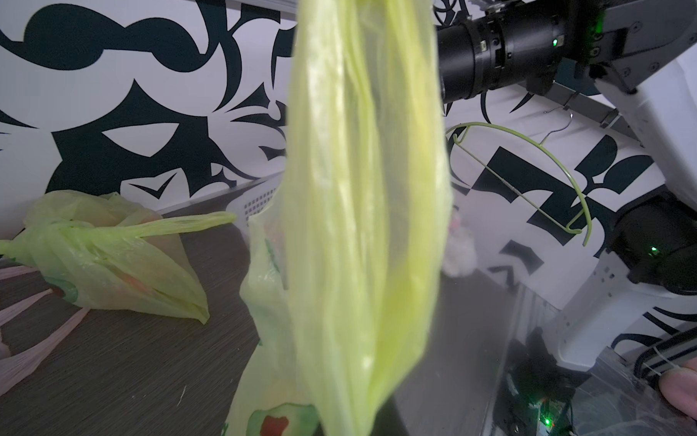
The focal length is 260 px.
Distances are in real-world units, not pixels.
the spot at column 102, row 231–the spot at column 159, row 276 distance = 8.5 centimeters
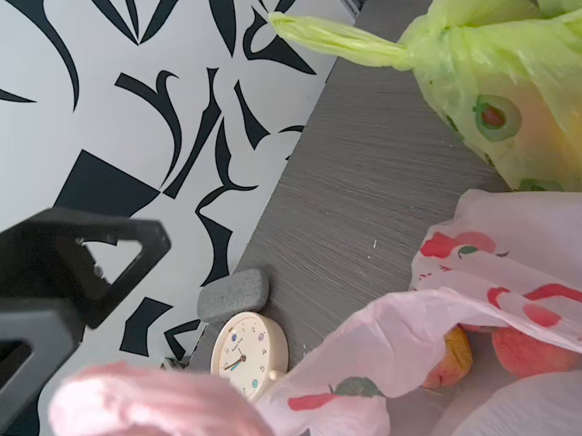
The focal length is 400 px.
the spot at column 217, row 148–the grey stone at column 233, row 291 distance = 23.6 centimeters
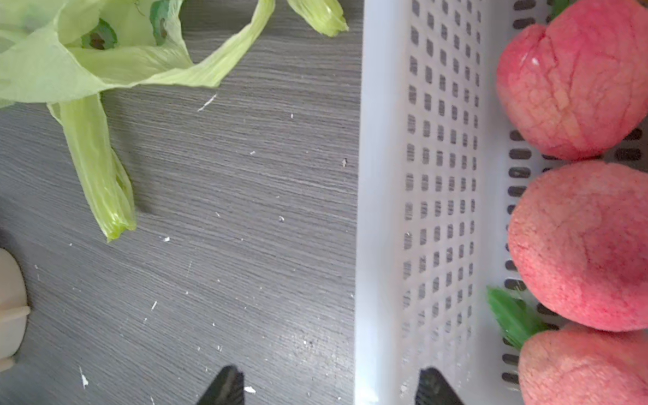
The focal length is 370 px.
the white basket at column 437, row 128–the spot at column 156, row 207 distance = 26.7 centimeters
